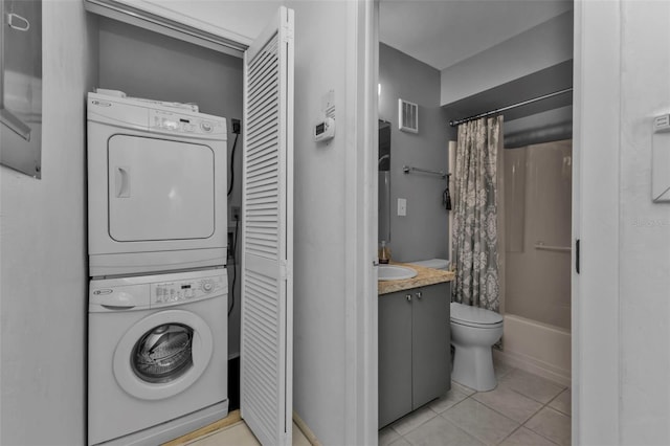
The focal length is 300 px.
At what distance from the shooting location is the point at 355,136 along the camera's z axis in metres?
1.26

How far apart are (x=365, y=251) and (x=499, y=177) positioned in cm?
197

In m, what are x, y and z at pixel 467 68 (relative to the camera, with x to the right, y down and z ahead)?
(1.12, -1.31, 2.57)

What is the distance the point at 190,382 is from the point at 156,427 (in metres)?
0.25

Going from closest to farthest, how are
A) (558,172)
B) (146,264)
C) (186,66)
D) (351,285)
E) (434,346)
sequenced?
(351,285), (146,264), (434,346), (186,66), (558,172)

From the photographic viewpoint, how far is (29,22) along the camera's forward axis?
715 mm

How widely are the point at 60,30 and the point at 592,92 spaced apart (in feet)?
5.14

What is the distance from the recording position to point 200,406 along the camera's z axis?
165 cm

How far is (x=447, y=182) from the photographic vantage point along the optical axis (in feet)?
9.53

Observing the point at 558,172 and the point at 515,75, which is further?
the point at 558,172

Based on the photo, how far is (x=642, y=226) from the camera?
627 mm

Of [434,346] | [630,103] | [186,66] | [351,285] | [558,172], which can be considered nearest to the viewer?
[630,103]

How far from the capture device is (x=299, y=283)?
5.49 feet

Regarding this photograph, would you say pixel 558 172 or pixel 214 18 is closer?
pixel 214 18

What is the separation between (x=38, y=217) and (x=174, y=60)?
1.79 metres

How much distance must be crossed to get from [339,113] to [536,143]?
2.38 meters

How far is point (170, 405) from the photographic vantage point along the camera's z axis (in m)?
1.56

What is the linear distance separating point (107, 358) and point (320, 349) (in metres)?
1.00

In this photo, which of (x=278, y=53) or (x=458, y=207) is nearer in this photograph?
(x=278, y=53)

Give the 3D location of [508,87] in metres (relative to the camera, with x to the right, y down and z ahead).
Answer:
(1.35, -1.05, 2.35)

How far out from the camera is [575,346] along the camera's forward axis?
73 centimetres

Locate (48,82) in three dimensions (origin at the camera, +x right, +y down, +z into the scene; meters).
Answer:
(-0.85, -0.42, 0.90)

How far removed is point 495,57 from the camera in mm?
2363
